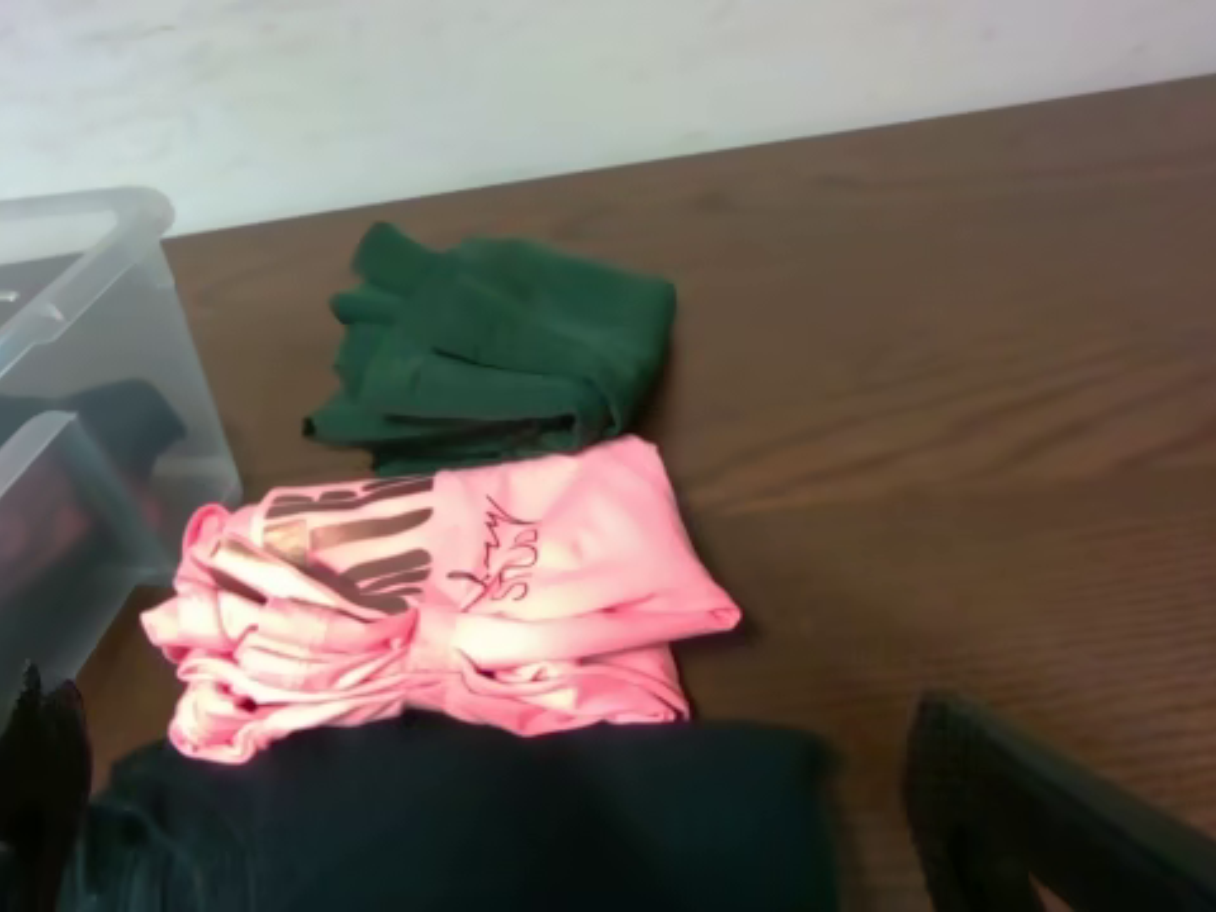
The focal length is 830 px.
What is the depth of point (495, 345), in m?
0.335
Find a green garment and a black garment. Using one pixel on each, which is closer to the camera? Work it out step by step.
Green garment: pixel (497, 363), depth ≈ 33.0 cm
Black garment: pixel (414, 811), depth ≈ 22.3 cm
Comparison: 22.3 < 33.0
Closer to the camera: black garment
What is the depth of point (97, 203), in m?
0.312
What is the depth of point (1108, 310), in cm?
35.5
